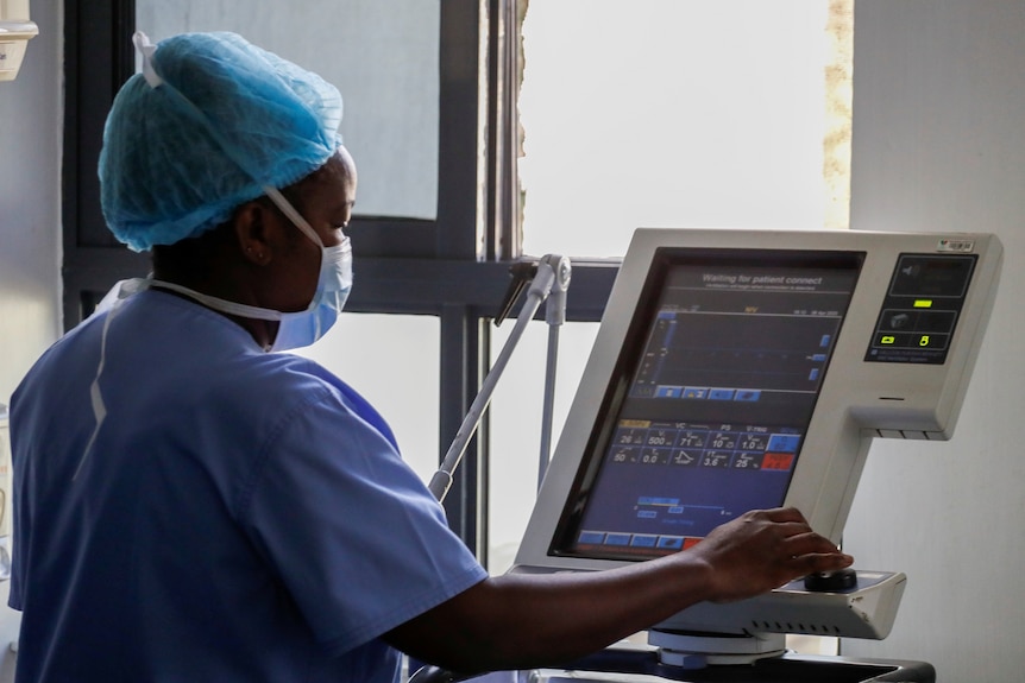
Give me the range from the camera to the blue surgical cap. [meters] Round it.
1.8m
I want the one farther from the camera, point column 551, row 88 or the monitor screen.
Point column 551, row 88
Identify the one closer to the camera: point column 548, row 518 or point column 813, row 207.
Point column 548, row 518
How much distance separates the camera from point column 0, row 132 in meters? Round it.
2.8m
